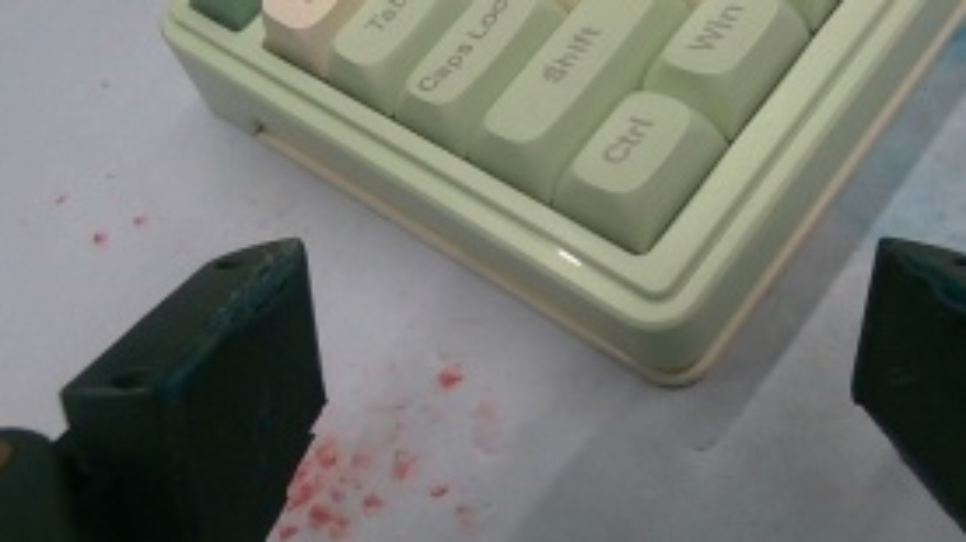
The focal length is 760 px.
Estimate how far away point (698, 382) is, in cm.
12.5
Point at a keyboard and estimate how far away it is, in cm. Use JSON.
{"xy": [596, 92], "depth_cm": 11.9}
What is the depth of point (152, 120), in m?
0.201
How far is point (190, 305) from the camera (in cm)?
8.5
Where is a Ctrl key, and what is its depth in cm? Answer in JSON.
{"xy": [645, 162], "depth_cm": 11.0}
